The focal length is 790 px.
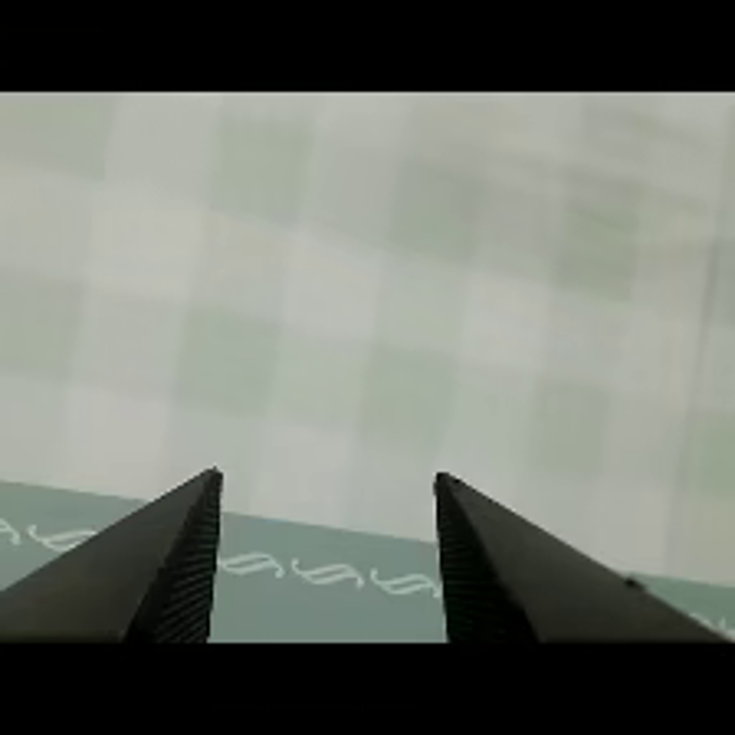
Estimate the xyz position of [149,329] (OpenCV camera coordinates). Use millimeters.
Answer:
(-77, -20, 315)

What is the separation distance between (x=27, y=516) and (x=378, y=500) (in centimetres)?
14.1

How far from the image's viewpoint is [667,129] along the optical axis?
36.7cm

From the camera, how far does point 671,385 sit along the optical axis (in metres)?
0.369

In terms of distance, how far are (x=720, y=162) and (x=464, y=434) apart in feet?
0.594

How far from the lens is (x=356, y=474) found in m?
0.335

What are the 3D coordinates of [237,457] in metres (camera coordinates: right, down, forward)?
(-0.043, 0.032, 0.324)

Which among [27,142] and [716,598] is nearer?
[27,142]

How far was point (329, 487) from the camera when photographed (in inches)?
13.07

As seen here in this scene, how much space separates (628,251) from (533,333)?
61mm

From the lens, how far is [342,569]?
1.092 feet

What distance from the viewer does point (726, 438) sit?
376mm

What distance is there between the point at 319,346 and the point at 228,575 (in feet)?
0.334

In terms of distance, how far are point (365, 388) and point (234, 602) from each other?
103mm

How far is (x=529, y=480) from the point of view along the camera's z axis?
353 millimetres

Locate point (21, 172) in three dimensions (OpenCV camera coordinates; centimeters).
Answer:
(-12.4, -8.0, 30.4)

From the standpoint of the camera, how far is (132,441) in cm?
31.4

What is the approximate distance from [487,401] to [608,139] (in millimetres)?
134

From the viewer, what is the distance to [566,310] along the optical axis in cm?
35.7
